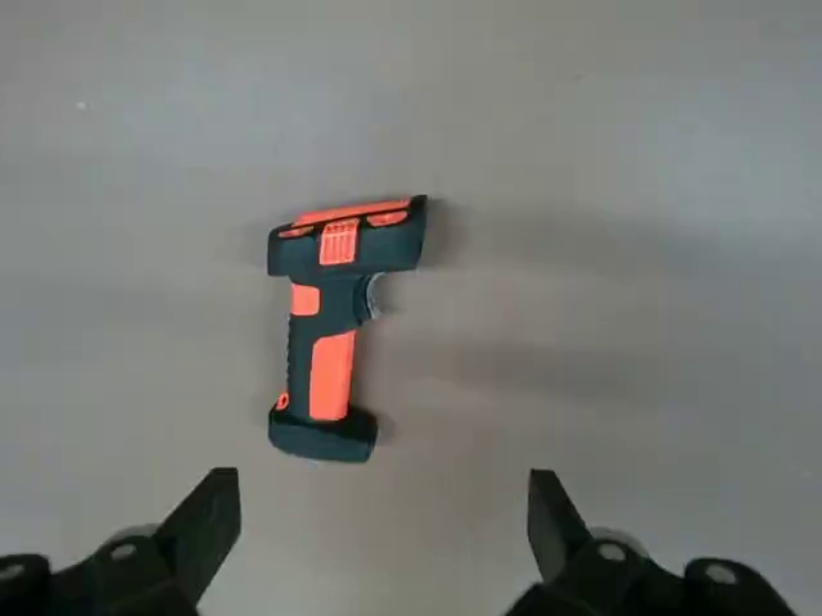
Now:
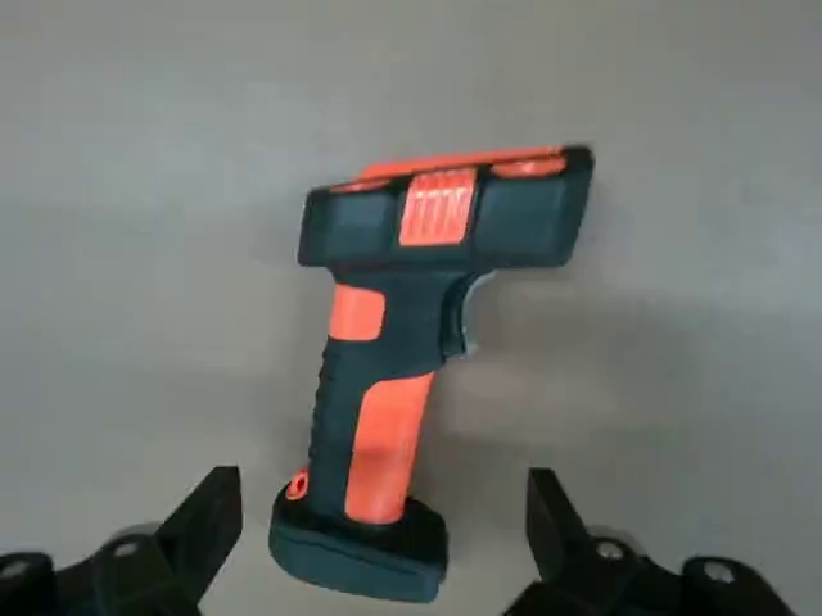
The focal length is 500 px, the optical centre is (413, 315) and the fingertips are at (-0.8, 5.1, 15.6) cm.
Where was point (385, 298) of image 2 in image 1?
[320, 290]
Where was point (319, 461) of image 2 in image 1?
[292, 386]
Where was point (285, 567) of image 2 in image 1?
[278, 447]
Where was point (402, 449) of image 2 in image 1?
[341, 377]
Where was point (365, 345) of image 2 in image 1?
[311, 317]
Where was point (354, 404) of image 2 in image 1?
[308, 352]
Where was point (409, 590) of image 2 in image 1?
[352, 455]
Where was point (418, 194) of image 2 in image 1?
[327, 236]
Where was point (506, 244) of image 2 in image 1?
[377, 261]
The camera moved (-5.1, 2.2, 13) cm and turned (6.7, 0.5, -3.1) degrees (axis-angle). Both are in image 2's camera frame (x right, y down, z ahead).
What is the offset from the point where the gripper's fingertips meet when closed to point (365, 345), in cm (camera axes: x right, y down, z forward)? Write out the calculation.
In image 1: (311, 317)
Lens distortion: small
With the camera's turn undone = (311, 317) rotated by (-6.7, -0.5, 3.1) degrees = (304, 370)
Disparity in x = 304 − 365 = -61 px
Pixels from centre = 304 − 413 = -109 px
Depth = (focal length × move right − pixels from centre × move ahead) ÷ disparity = (500 × (-5.1) − (-109) × 13) ÷ (-61) = (-2550 − (-1417)) ÷ (-61) = -1133 ÷ (-61) = 18.6 cm
Right of the camera = (x − centre x) × depth ÷ focal length = (365 − 413) × 18.6 ÷ 500 = -1.8 cm
Down from the camera = (y − centre y) × depth ÷ focal length = (345 − 315) × 18.6 ÷ 500 = 1.1 cm
From the fingertips = (right, down, depth) − fingertips = (-1.8, 1.1, 18.6) − (-0.8, 5.1, 15.6) = (-1.0, -4.0, 3.0) cm
Is that point where the fingertips would close? no
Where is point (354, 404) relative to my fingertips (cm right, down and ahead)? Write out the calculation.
In image 1: (308, 352)
Lens distortion: small
With the camera's turn undone = (308, 352) rotated by (-6.7, -0.5, 3.1) degrees = (298, 406)
Disparity in x = 298 − 354 = -56 px
Pixels from centre = 298 − 413 = -115 px
Depth = (focal length × move right − pixels from centre × move ahead) ÷ disparity = (500 × (-5.1) − (-115) × 13) ÷ (-56) = (-2550 − (-1495)) ÷ (-56) = -1055 ÷ (-56) = 18.8 cm
Right of the camera = (x − centre x) × depth ÷ focal length = (354 − 413) × 18.8 ÷ 500 = -2.2 cm
Down from the camera = (y − centre y) × depth ÷ focal length = (404 − 315) × 18.8 ÷ 500 = 3.3 cm
From the fingertips = (right, down, depth) − fingertips = (-2.2, 3.3, 18.8) − (-0.8, 5.1, 15.6) = (-1.4, -1.8, 3.2) cm
Is that point where the fingertips would close? no
